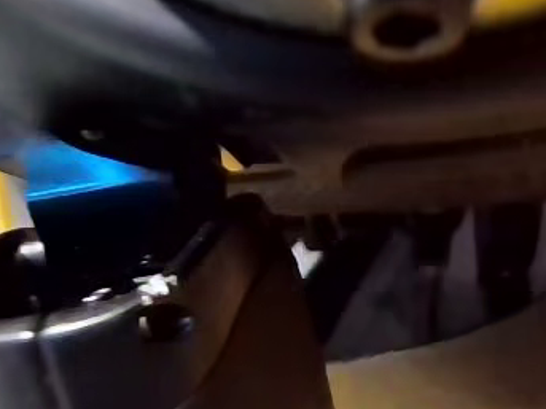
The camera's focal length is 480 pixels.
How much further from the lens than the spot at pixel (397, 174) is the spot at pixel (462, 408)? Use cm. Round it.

4 cm.

